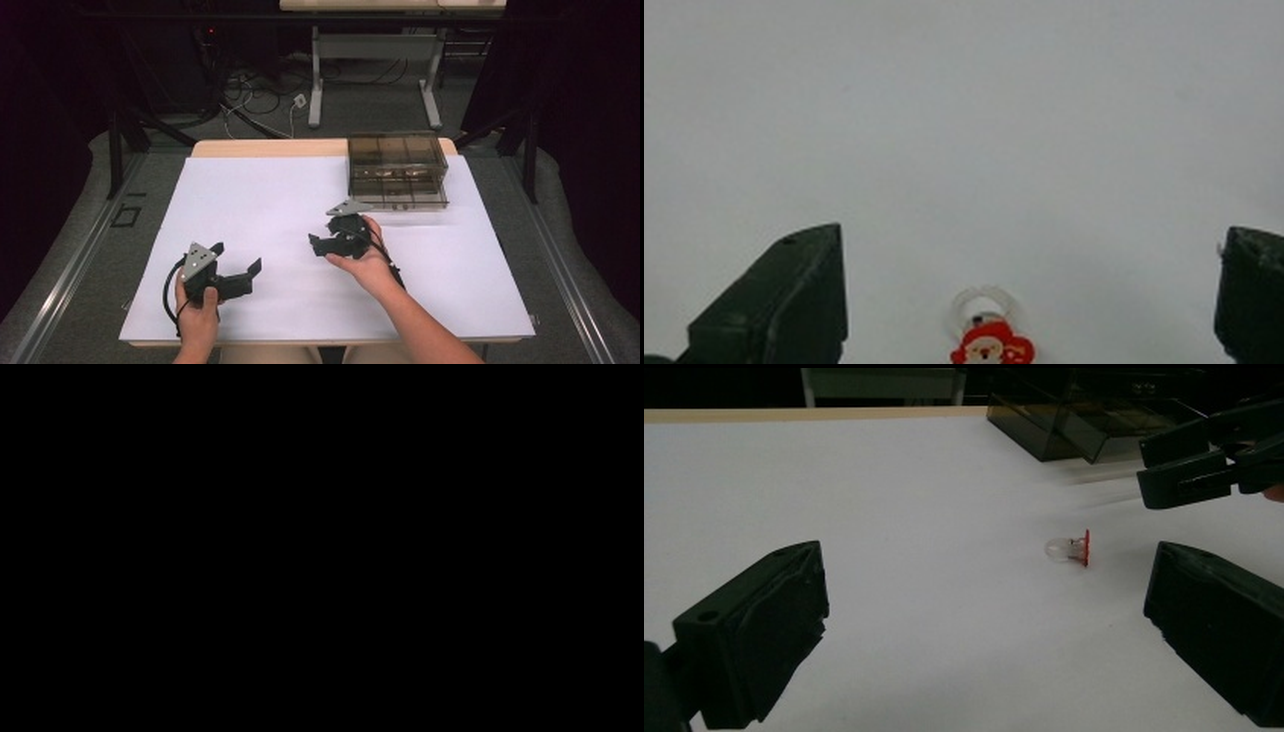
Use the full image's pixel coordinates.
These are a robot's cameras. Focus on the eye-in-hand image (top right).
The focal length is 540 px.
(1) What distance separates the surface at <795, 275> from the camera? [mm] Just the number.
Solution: 68
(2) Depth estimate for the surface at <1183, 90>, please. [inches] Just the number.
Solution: 9.5
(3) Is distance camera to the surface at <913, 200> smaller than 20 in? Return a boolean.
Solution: true
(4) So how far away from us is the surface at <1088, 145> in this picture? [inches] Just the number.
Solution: 8.9
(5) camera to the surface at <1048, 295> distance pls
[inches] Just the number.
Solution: 7.2
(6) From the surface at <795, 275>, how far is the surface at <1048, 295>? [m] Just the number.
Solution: 0.130
